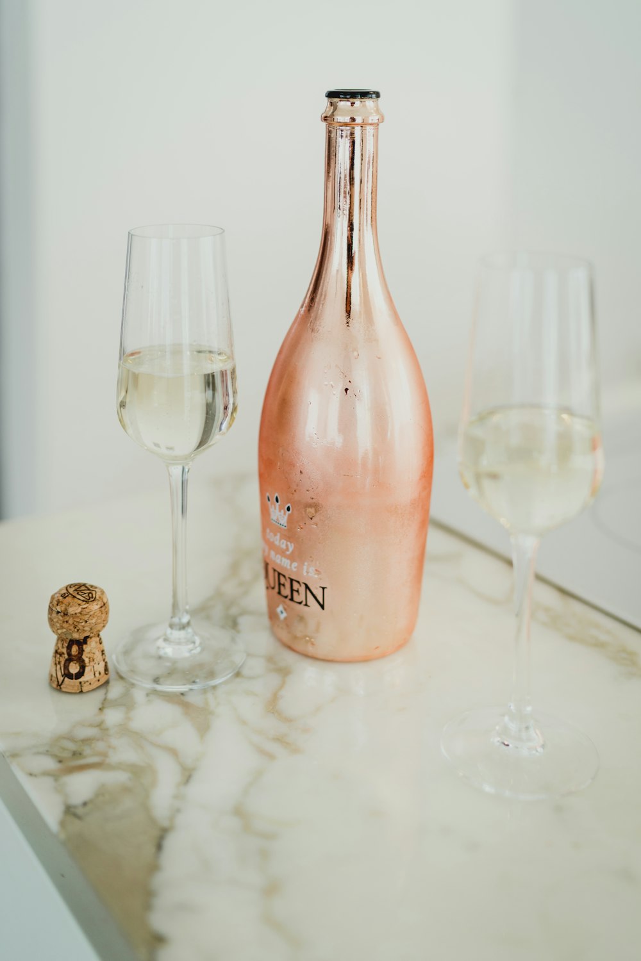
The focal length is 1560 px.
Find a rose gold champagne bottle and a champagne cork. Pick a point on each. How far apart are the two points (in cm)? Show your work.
Rose gold champagne bottle: pixel (347, 432), depth ≈ 74.9 cm
Champagne cork: pixel (78, 638), depth ≈ 76.1 cm
Offset across the image ≈ 16.5 cm
Depth offset = 76.1 - 74.9 = 1.2 cm
Distance = √(offset across the image² + depth offset²) = √(16.5² + 1.2²) = 16.5 cm
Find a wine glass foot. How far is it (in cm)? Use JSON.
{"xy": [520, 763], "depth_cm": 71.4}
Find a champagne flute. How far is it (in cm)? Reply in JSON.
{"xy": [527, 488], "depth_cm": 65.6}
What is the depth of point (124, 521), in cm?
97.4
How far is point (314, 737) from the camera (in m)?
0.734
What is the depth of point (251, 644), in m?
0.818
